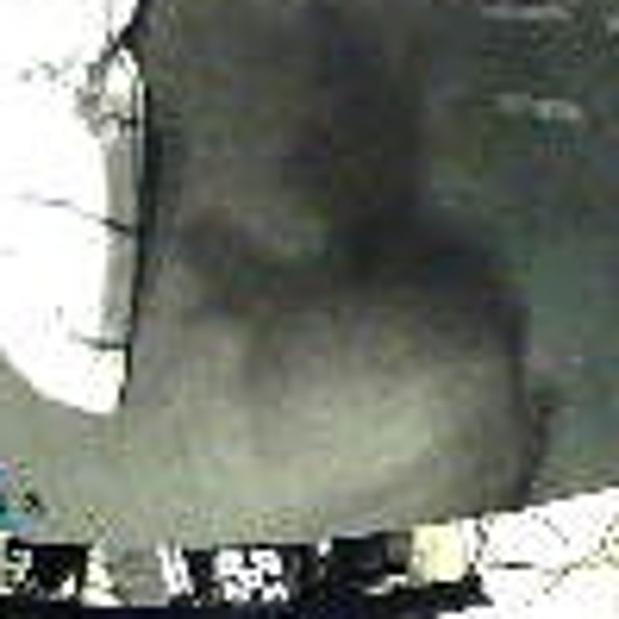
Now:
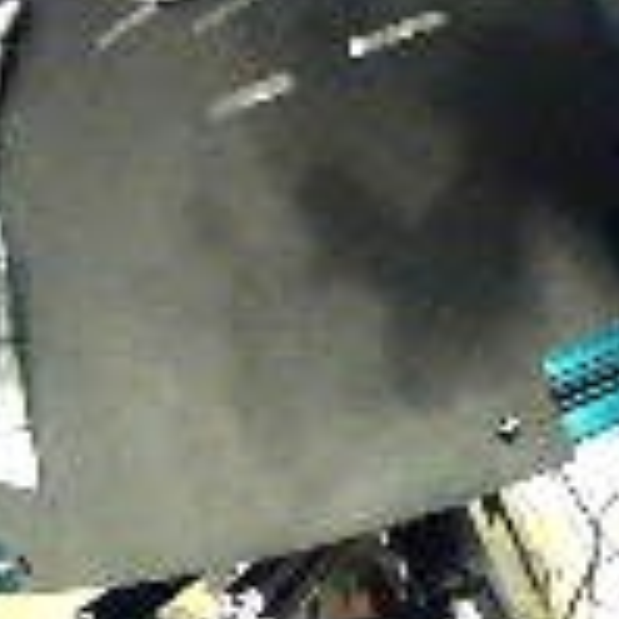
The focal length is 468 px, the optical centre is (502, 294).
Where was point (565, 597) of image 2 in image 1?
hidden
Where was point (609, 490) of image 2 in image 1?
hidden
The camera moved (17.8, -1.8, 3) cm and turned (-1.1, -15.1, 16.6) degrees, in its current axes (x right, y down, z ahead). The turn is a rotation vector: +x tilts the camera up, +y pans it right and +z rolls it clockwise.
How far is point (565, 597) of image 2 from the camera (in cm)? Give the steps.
Same point in image 1: hidden, so can't triangulate
Estimated depth ≈ 101.2 cm
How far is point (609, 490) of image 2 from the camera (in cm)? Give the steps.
Same point in image 1: hidden, so can't triangulate
Estimated depth ≈ 102.3 cm
